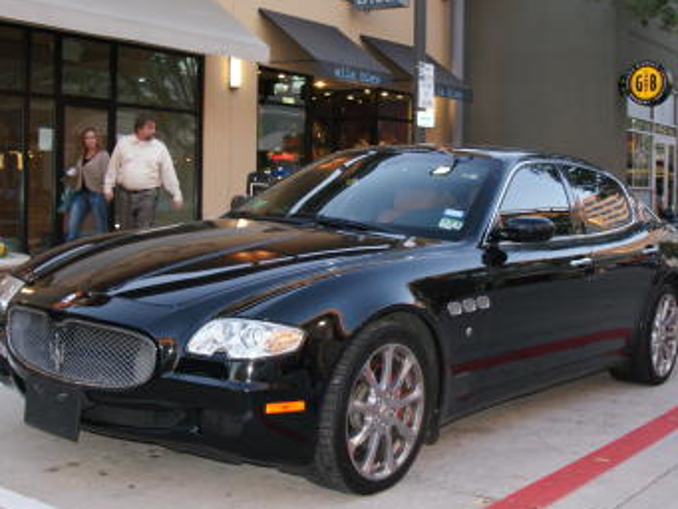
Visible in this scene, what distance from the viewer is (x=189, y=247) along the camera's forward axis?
434cm

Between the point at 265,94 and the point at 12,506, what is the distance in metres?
12.7

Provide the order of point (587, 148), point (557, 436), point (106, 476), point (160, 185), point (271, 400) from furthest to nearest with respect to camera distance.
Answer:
point (587, 148) > point (160, 185) > point (557, 436) > point (106, 476) > point (271, 400)

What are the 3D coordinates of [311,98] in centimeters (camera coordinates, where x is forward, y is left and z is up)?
(1689, 51, 287)

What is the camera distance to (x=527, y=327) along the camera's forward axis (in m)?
4.88

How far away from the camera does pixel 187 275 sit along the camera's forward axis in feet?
12.9

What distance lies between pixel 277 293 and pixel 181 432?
65 centimetres

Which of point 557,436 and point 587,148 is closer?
point 557,436

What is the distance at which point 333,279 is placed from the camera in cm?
386

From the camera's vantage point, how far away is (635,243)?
611cm

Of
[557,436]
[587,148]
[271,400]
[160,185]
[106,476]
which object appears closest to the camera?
[271,400]

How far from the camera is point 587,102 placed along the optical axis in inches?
782

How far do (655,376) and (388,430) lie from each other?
3.02 metres

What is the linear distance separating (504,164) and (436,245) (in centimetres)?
93

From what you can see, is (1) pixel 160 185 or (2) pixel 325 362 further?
(1) pixel 160 185

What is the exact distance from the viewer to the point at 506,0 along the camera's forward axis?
20312mm

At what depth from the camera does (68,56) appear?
12.7 m

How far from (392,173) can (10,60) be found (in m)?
8.38

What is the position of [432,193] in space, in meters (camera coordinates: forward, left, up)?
(5.01, -0.51, 0.33)

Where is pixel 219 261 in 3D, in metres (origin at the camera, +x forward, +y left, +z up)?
(4.06, 0.52, -0.03)

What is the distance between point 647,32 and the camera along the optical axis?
21292mm

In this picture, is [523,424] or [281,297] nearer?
[281,297]

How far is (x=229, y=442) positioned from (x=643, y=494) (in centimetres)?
193
